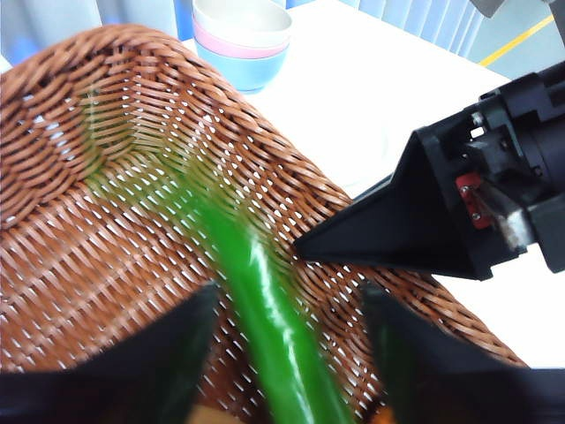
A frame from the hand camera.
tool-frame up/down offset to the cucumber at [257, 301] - down: 5.9 centimeters
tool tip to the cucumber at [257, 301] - 10.6 centimeters
